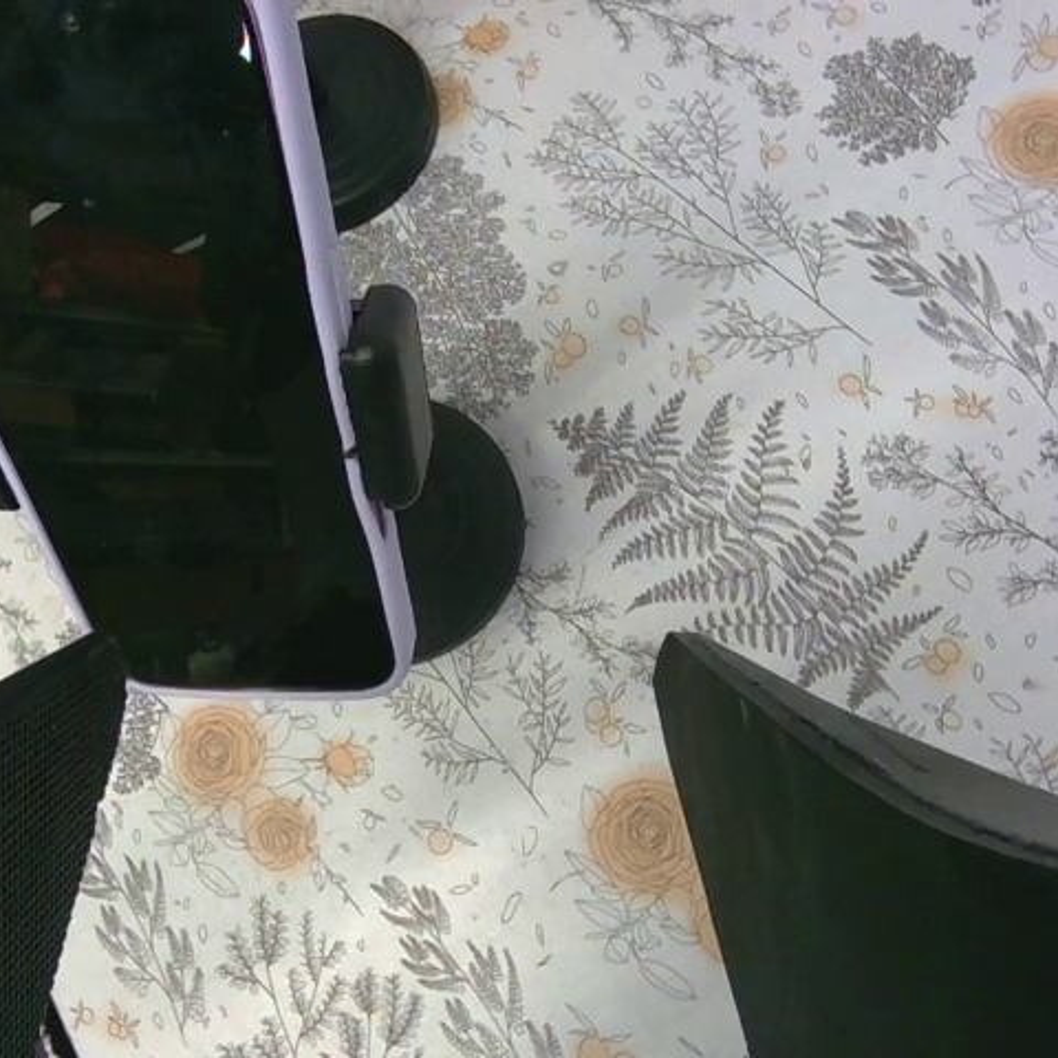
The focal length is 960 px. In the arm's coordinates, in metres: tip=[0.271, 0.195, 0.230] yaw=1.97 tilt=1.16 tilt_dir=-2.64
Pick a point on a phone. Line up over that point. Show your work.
Phone: pixel (117, 331)
Going straight down, the gripper lands at: (533, 745)
Gap right in the image ≈ -0.046 m
Gap up in the image ≈ 0.056 m
Image right, in the arm's axes = (cos(yaw), sin(yaw)) = (cos(1.97), sin(1.97)) = (-0.389, 0.921)
Image up, in the arm's axes = (-sin(yaw), cos(yaw)) = (-0.921, -0.389)
Move = gap right × image right + gap up × image up = -0.046 × (-0.389, 0.921) + 0.056 × (-0.921, -0.389) = (-0.034, -0.064) m
Target = tip + move = (0.271, 0.195) + (-0.034, -0.064) = (0.237, 0.131) m
Distance to move = √((-0.034)² + (-0.064)²) = 0.072 m
Lined up to begin with (within 0.02 m)? 0.072 ≥ 0.02, so no
